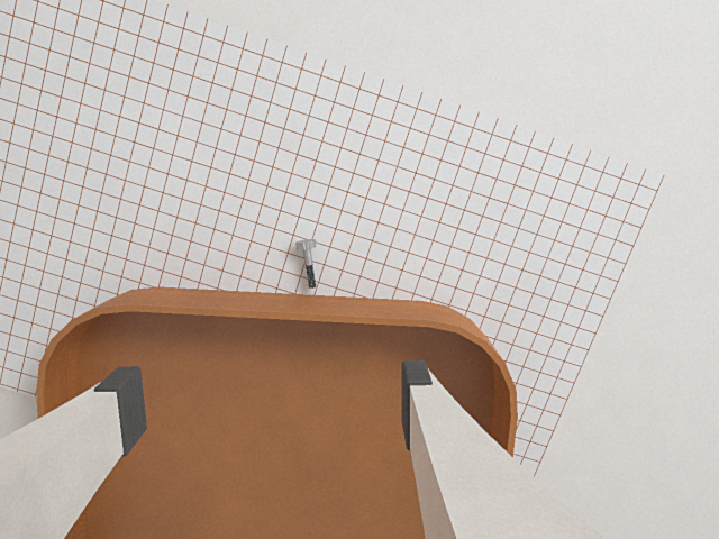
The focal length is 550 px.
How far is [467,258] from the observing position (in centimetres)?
33.6

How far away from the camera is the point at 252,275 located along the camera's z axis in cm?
33.9

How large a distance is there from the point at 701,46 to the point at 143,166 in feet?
1.088

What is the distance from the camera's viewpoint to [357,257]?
33.7 centimetres

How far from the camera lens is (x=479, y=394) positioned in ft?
1.150

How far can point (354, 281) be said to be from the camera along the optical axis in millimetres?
340

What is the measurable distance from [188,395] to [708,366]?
33.4cm

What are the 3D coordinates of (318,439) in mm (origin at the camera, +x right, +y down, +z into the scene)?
(-27, 111, 357)

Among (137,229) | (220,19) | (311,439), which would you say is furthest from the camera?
(311,439)

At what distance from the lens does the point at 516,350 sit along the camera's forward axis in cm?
34.8

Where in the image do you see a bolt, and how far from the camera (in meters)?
(308,259), 0.329 meters

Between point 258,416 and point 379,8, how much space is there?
25.8cm

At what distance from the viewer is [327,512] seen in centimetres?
36.7

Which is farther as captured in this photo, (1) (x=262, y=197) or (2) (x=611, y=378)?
(2) (x=611, y=378)

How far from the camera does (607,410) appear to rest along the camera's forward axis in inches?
14.07

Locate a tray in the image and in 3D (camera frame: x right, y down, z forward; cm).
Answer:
(270,410), at (-5.8, 9.1, 35.3)

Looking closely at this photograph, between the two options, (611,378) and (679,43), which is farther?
(611,378)

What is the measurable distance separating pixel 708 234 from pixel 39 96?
407 mm

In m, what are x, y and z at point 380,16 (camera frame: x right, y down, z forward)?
(0.012, -0.144, 0.312)
